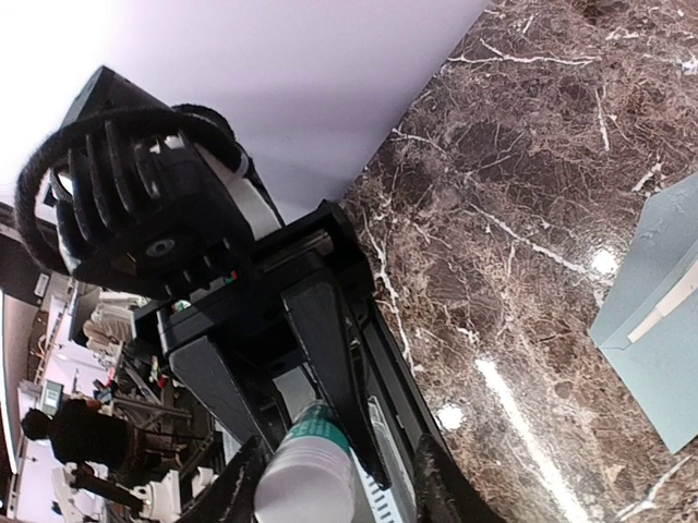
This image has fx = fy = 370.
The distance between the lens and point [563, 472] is 0.232 m.
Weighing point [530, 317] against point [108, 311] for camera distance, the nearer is point [530, 317].
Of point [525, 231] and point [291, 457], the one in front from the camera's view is point [291, 457].
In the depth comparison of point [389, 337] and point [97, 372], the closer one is point [389, 337].
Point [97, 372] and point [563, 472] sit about 3.952 m from each other.
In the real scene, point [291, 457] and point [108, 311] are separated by 1.321 m, point to point.
